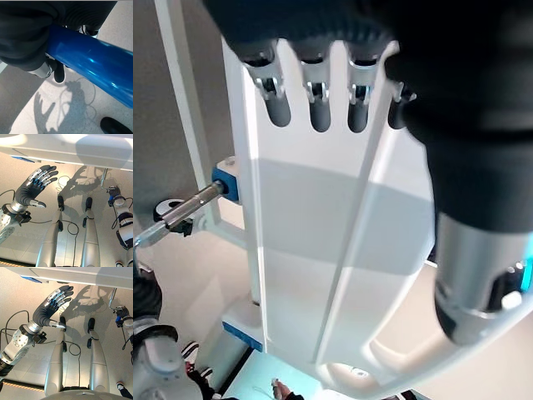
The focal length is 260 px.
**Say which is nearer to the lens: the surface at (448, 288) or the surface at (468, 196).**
The surface at (468, 196).

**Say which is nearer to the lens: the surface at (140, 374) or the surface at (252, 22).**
The surface at (252, 22).

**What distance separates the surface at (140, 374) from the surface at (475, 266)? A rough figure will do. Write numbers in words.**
Four hundred ten millimetres.

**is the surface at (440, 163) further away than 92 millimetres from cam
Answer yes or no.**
No.

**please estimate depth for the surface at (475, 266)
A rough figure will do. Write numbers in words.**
Seventy millimetres.

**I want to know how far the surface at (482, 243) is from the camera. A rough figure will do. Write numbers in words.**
Sixty-four millimetres.

